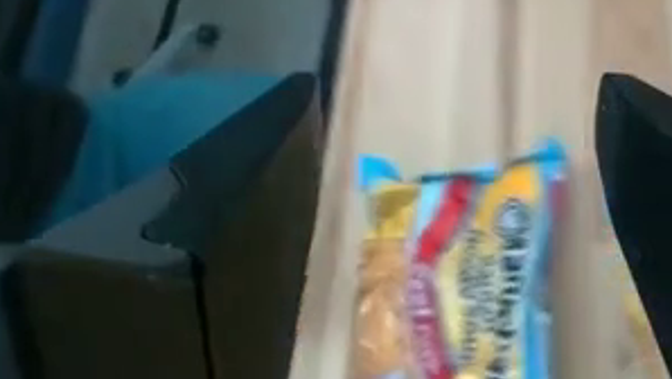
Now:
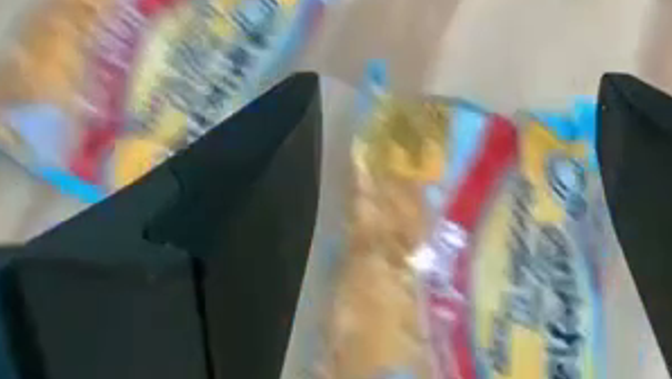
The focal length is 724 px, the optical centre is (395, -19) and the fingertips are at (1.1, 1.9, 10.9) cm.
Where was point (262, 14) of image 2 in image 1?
[515, 217]
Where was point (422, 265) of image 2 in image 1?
out of view
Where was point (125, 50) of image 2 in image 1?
[426, 300]
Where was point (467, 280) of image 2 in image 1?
out of view
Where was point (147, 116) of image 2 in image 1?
[465, 347]
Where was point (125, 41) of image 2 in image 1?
[422, 292]
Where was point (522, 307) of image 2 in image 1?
out of view
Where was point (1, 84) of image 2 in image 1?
[358, 369]
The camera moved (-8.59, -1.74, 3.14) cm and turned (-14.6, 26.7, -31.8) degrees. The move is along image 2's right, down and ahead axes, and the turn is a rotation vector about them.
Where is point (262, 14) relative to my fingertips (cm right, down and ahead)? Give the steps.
Match in image 1: (515, 217)
Lens distortion: small
Corrected for the turn = (515, 217) rotated by (14.6, -26.7, 31.8) degrees = (91, -28)
Shift in x = 91 - 262 = -171 px
Pixels from centre = 91 - 395 = -304 px
Depth = (focal length · move right - pixels from centre · move ahead) / shift = (724 · (-8.59) - (-304) · 3.14) / (-171) = (-6219.16 - (-954.56)) / (-171) = -5264.6 / (-171) = 30.8 cm
Right of the camera = (x - centre x) · depth / focal length = (262 - 395) · 30.8 / 724 = -5.7 cm
Down from the camera = (y - centre y) · depth / focal length = (14 - (-19)) · 30.8 / 724 = 1.4 cm
From the fingertips = (right, down, depth) - fingertips = (-5.7, 1.4, 30.8) - (1.1, 1.9, 10.9) = (-6.8, -0.5, 19.9) cm
Between the fingers? no
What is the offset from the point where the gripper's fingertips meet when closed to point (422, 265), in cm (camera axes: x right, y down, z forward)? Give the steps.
Match in image 1: out of view, so can't triangulate
Estimated depth ≈ 25.0 cm
Right of the camera = (x - centre x) · depth / focal length = (422 - 395) · 25.0 / 724 = 0.9 cm
Down from the camera = (y - centre y) · depth / focal length = (265 - (-19)) · 25.0 / 724 = 9.8 cm
From the fingertips = (right, down, depth) - fingertips = (0.9, 9.8, 25.0) - (1.1, 1.9, 10.9) = (-0.2, 7.9, 14.1) cm
Between the fingers? no
